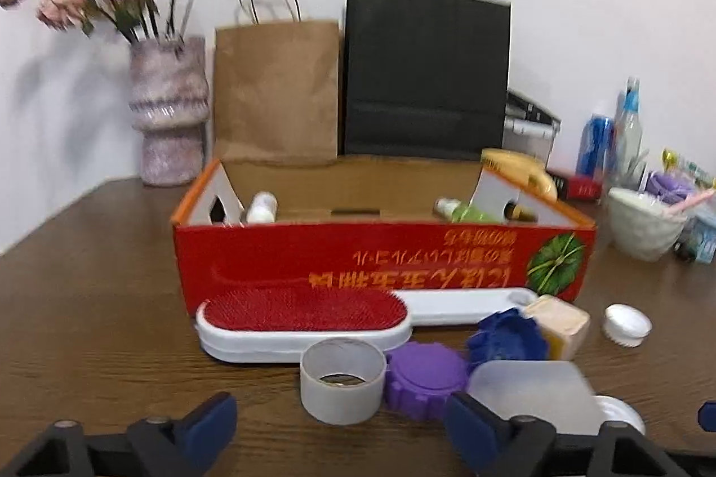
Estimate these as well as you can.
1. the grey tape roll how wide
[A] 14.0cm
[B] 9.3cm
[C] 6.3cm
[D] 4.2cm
[D]
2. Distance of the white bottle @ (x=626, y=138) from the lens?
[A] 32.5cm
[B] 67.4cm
[B]
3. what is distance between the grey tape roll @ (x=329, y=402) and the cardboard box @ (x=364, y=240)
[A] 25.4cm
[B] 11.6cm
[B]
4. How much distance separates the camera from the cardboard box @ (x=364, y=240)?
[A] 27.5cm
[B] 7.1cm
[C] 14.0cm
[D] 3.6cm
[A]
